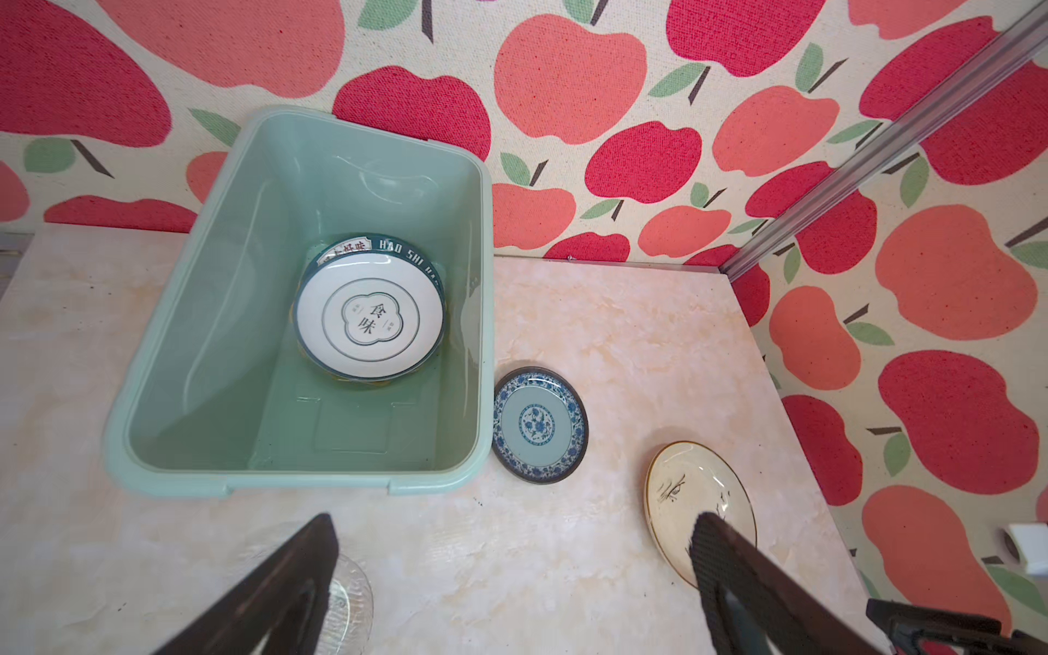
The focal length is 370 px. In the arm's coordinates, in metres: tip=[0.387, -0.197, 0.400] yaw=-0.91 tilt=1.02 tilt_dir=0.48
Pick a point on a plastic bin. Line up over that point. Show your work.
Plastic bin: at (187, 317)
Where the gripper would land: (415, 549)
Offset right in the image: about -0.204 m
Offset up in the image: about 0.148 m
Image right, in the arm's axes = (cos(yaw), sin(yaw)) = (cos(-0.91), sin(-0.91)) = (0.614, -0.790)
Image up, in the arm's axes = (-sin(yaw), cos(yaw)) = (0.790, 0.614)
Move = offset right * image right + offset up * image up = -0.204 * (0.614, -0.790) + 0.148 * (0.790, 0.614) = (-0.008, 0.252) m
Target = tip + move = (0.387, -0.197) + (-0.008, 0.252) = (0.379, 0.055) m
Distance to move = sqrt((-0.008)^2 + 0.252^2) = 0.252 m
Lined up before the move (within 0.02 m)? 0.252 >= 0.02, so no
